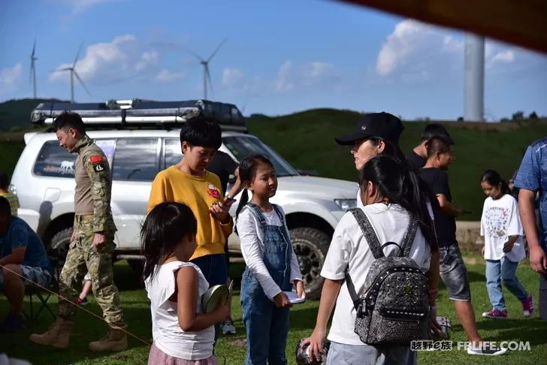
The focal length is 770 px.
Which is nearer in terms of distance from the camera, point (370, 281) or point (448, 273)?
point (370, 281)

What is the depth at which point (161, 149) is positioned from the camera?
9312 millimetres

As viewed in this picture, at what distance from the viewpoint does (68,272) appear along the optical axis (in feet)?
20.5

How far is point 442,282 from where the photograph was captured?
10.5 metres

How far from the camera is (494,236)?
8000 mm

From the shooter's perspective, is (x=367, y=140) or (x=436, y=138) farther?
(x=436, y=138)

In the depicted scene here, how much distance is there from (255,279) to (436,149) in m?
2.38

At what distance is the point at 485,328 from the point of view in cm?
727

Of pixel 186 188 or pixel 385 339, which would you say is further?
pixel 186 188

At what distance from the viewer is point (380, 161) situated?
129 inches

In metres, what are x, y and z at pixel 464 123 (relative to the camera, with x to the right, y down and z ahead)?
(10.52, -3.25, 42.44)

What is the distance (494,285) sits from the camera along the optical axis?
25.8 ft

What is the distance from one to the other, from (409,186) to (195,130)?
1643 mm

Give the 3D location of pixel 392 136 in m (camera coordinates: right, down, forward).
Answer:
(0.57, -0.22, 3.72)

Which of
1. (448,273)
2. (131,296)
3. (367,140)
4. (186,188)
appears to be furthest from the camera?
(131,296)

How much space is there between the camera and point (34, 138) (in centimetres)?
982

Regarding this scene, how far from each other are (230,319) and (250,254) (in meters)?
2.99

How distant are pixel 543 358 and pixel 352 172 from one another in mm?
27706

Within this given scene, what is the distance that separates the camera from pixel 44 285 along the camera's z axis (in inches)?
283

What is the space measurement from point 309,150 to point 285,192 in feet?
98.9

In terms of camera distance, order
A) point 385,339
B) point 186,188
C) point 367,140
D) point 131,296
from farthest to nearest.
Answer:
1. point 131,296
2. point 186,188
3. point 367,140
4. point 385,339

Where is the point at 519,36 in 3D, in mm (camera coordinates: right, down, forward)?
(388, -231, 1217)

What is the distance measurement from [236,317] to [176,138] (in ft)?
8.02
